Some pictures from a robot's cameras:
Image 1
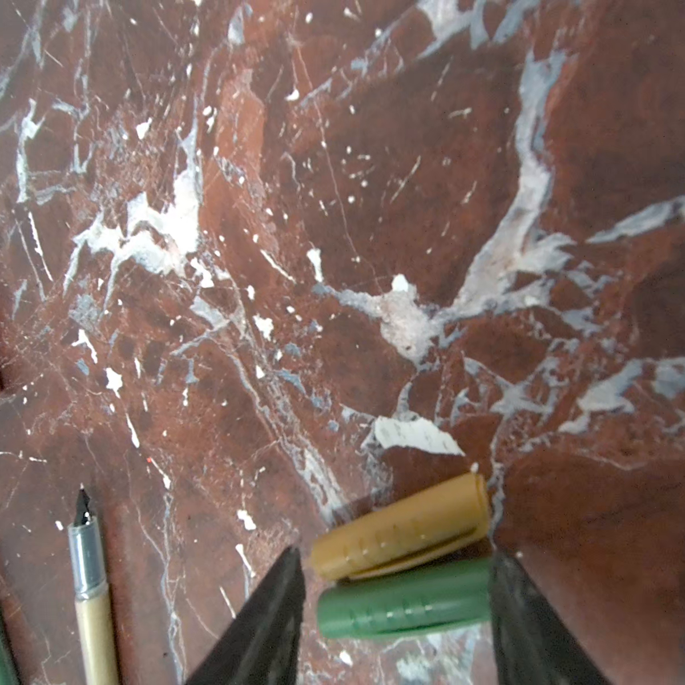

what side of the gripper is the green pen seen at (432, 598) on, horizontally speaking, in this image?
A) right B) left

A

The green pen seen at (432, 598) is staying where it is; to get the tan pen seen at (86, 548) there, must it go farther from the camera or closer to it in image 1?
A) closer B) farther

A

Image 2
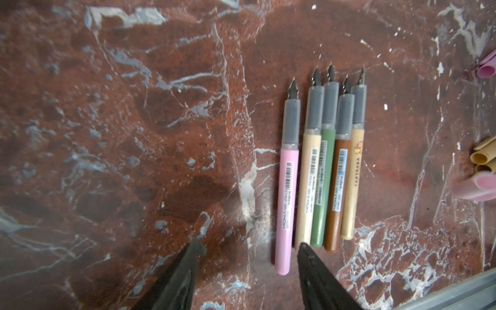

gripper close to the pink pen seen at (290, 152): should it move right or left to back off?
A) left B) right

A

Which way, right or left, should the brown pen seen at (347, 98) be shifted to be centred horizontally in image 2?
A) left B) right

A

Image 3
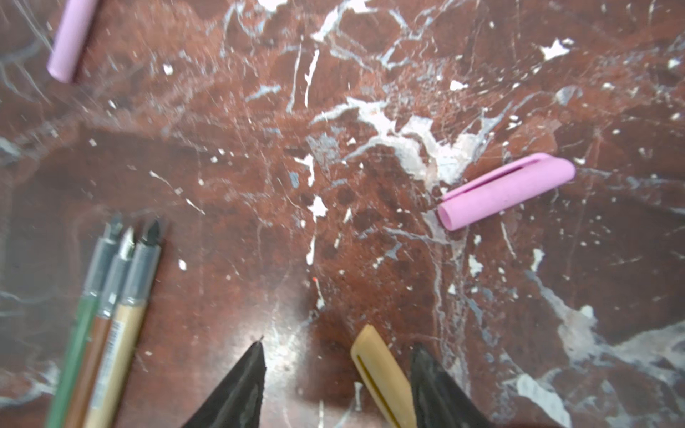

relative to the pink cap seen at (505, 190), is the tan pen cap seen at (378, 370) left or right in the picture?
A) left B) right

A

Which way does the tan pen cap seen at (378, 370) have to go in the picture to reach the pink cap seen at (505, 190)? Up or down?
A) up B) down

A

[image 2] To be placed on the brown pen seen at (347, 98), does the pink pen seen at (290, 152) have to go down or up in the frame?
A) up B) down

A

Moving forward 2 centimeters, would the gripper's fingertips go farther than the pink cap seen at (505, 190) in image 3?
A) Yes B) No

B

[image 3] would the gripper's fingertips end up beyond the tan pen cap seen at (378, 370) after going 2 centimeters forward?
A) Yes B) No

A

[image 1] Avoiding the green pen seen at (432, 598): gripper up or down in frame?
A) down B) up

B

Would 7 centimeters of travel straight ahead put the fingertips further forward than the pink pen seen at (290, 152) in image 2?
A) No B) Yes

B

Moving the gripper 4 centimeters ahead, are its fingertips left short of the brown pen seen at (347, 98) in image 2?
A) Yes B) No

A

